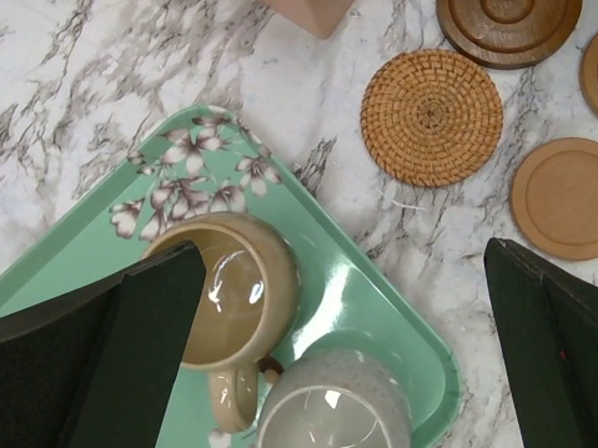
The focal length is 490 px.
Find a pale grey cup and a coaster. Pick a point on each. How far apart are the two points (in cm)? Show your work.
Pale grey cup: at (335, 426), depth ≈ 34.6 cm
Coaster: at (432, 114), depth ≈ 37.1 cm
Difference in the image plane ≈ 23.7 cm
Depth difference = 37.1 - 34.6 = 2.5 cm
Total distance = √(difference in the image plane² + depth difference²) = √(23.7² + 2.5²) = 23.8 cm
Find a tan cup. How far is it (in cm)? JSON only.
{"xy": [250, 295], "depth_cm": 35.5}
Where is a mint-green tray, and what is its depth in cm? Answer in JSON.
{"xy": [202, 164], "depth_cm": 38.5}
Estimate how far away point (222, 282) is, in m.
0.360
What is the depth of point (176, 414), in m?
0.364
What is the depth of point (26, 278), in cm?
38.7
